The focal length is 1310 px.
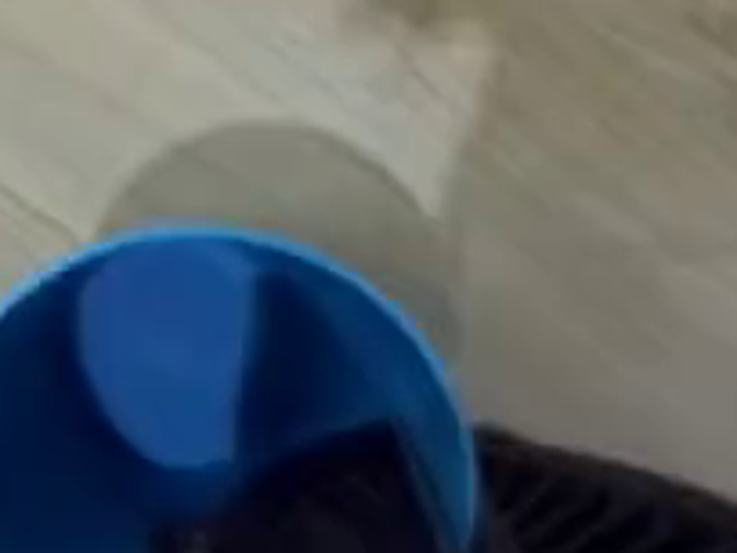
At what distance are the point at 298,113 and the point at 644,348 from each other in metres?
0.085

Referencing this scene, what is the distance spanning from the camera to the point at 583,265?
27.9cm

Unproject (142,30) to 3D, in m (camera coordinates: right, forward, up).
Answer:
(-0.047, 0.275, 0.051)

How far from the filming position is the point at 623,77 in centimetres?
27.4

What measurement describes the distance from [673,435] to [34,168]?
144mm

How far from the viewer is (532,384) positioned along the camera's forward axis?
281 mm

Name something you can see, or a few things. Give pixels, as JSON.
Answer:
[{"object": "cup", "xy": [52, 504]}]

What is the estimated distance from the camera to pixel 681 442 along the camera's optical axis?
0.926 feet

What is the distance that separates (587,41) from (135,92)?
0.090 metres

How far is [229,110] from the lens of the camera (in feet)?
0.907

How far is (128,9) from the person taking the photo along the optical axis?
275 mm

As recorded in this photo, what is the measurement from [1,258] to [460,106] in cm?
10.2

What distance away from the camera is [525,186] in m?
0.277

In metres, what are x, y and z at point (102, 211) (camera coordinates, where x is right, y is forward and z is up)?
(-0.057, 0.280, 0.014)

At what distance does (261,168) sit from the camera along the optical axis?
27.8 centimetres
